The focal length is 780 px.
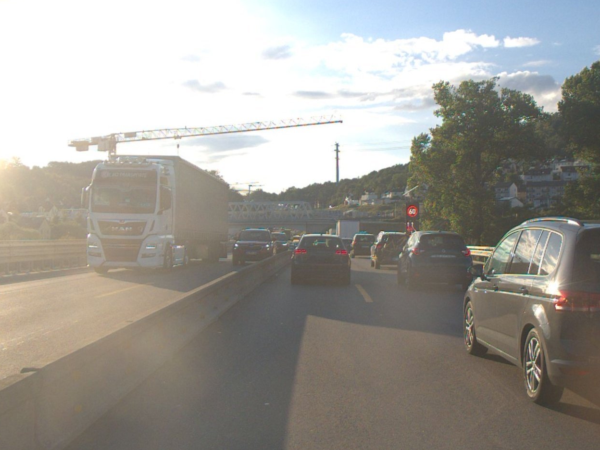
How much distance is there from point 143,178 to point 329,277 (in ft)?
29.3

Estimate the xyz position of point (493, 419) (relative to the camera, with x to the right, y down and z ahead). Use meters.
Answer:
(1.57, 1.51, 6.26)

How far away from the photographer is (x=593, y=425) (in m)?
5.79

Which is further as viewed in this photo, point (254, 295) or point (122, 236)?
point (122, 236)

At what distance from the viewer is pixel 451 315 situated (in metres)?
14.3

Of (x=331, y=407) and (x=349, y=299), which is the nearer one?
(x=331, y=407)

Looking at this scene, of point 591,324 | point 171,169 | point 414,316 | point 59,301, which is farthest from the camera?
point 171,169

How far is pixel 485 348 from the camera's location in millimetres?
9062

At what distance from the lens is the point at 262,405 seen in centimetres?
671

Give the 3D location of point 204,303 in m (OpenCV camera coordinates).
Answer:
(-1.38, 1.08, 11.27)

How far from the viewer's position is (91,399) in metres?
5.95

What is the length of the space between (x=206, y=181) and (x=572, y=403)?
29.9 metres

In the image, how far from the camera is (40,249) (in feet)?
97.7

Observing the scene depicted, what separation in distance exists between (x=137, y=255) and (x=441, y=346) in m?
18.2

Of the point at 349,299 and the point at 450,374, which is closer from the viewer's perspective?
the point at 450,374

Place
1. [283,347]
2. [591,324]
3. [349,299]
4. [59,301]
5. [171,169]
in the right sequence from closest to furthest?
1. [591,324]
2. [283,347]
3. [59,301]
4. [349,299]
5. [171,169]

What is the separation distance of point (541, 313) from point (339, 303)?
10589 mm

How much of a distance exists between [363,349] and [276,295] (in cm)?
838

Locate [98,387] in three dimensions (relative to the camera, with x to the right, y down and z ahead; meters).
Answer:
(-1.57, 1.21, 6.12)

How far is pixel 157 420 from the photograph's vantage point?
624cm

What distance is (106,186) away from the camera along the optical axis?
27.2 m

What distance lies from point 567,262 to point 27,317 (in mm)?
9658

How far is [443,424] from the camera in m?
6.16
